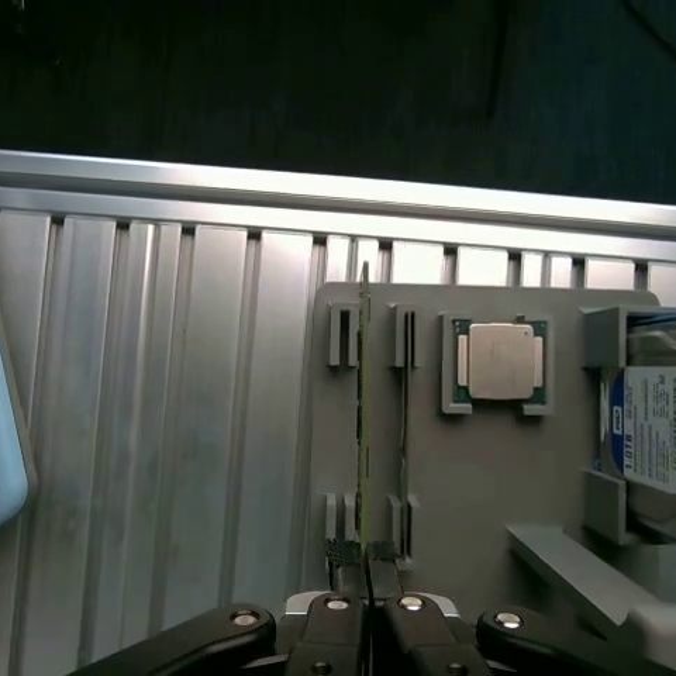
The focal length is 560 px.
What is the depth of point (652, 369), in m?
0.27
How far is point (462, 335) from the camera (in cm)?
31.6
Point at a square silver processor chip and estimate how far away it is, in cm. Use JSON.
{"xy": [500, 348], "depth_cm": 31.4}
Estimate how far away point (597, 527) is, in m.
0.31
